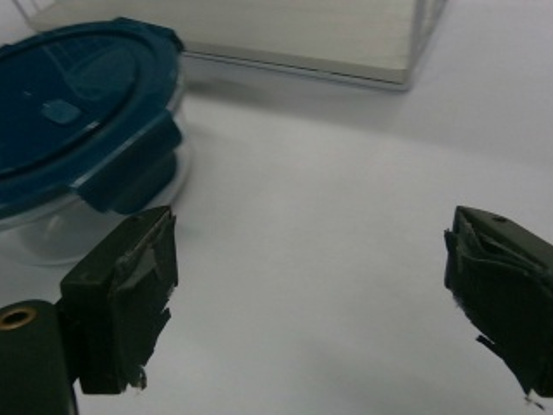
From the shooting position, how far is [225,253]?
0.195 metres

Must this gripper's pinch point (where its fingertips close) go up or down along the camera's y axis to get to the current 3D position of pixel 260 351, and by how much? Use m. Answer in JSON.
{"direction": "down", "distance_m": 0.056}

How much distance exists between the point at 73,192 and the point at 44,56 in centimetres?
11.5

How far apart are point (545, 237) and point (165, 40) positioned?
0.212m

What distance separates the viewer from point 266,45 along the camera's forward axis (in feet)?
0.918

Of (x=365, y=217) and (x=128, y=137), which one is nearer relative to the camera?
(x=128, y=137)

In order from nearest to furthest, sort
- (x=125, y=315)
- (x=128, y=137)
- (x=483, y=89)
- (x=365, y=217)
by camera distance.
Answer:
1. (x=125, y=315)
2. (x=128, y=137)
3. (x=365, y=217)
4. (x=483, y=89)

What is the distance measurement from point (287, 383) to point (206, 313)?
49 mm

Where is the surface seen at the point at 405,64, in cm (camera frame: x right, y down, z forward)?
(8.2, -9.1, 23.7)

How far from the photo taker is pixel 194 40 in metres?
0.303

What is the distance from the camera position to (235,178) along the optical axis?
22.5 centimetres

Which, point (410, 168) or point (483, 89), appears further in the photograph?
point (483, 89)

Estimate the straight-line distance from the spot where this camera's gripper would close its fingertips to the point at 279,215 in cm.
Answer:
9.2

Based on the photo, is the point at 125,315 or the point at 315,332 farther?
the point at 315,332

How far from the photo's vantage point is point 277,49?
0.275 m

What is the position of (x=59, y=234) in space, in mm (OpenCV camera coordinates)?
(-119, 15, 207)

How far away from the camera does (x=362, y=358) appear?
155 mm

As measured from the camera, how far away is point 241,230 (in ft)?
0.661

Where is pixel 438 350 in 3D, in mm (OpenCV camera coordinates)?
(66, 58, 152)

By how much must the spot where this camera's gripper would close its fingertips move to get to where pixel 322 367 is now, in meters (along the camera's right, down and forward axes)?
(0.009, 0.060, 0.043)

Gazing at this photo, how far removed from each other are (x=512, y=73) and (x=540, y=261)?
22.5cm

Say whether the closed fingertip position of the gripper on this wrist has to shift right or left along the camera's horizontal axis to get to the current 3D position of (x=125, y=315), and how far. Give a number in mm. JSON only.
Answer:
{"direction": "left", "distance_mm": 37}

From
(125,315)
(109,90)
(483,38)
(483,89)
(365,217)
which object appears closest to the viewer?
(125,315)

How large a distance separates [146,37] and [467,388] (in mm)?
224

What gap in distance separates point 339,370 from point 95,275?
118mm

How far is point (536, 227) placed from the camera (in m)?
0.177

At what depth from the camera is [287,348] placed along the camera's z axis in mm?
162
